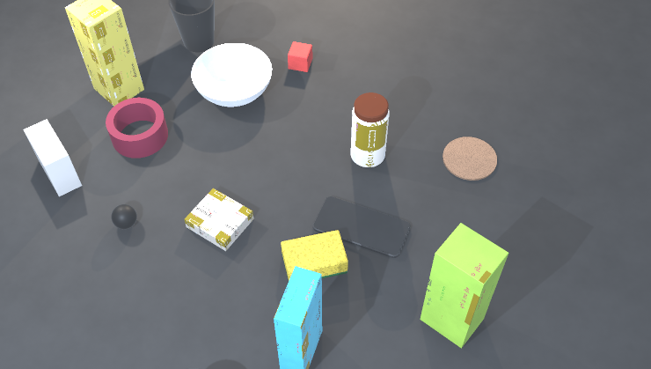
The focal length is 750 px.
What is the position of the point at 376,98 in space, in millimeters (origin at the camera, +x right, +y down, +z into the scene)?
(86, -143, 1259)

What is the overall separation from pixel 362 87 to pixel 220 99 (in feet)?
0.90

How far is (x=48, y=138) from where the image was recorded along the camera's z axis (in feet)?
4.17

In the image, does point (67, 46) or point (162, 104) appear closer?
point (162, 104)

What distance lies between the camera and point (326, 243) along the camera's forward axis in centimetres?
120.8

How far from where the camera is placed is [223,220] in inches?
49.10

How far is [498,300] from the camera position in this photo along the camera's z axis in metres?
1.19

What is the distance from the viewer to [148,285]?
47.42 inches

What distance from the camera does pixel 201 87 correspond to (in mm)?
1426

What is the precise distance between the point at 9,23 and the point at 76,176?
1.581 ft

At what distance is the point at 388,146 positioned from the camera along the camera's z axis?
137.3 cm

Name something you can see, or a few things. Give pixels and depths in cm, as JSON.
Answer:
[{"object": "cup", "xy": [197, 25], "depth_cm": 144.9}, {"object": "ball", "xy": [124, 217], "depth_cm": 123.7}, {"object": "coaster", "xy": [470, 158], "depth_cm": 135.1}, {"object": "bowl", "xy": [231, 74], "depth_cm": 147.4}]

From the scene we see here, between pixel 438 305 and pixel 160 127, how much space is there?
58.7 centimetres

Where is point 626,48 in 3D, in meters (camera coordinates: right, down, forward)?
(0.601, -0.270, 1.520)

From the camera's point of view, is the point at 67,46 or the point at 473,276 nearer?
the point at 473,276

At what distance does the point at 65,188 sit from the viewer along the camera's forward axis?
130.1cm

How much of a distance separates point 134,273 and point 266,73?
46.4 centimetres
